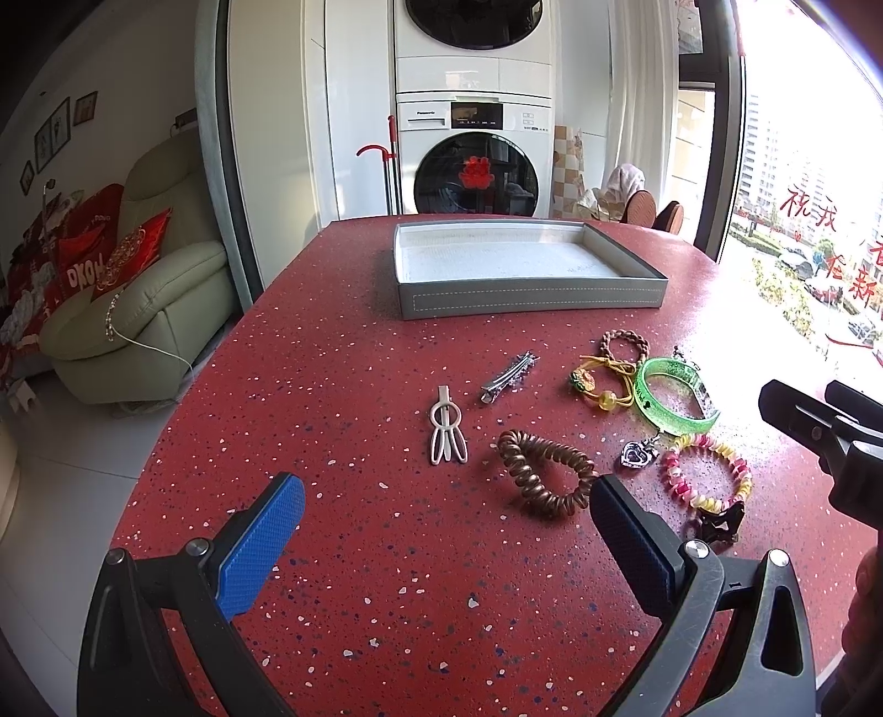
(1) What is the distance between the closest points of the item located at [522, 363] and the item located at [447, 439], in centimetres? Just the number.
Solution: 1.6
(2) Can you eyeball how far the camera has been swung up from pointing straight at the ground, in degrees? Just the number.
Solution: 52
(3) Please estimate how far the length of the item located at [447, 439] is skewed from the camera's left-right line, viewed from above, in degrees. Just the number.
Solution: 90
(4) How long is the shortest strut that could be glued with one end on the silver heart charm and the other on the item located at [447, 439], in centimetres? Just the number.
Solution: 9.1
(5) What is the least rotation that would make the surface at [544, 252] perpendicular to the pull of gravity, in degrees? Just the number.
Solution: 1
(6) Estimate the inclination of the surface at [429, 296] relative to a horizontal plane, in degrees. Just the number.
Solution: 87
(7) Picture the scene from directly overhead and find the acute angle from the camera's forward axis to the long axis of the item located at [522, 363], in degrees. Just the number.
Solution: 43
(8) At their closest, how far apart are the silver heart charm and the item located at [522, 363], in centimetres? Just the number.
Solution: 8.6
